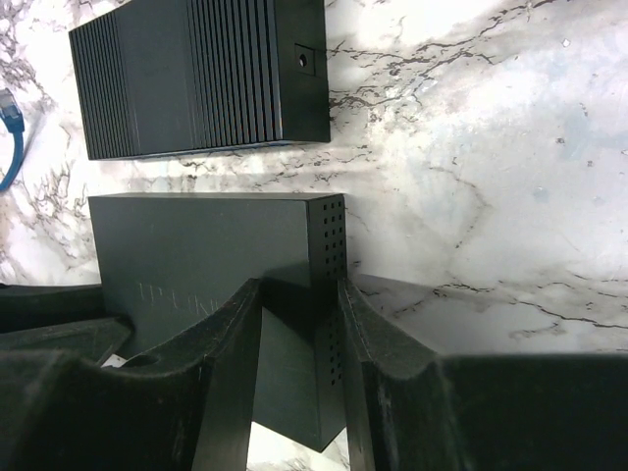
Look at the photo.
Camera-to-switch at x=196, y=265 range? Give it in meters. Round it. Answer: roughly 0.17 m
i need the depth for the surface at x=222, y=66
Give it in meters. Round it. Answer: roughly 0.14 m
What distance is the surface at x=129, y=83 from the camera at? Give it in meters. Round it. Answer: roughly 0.17 m
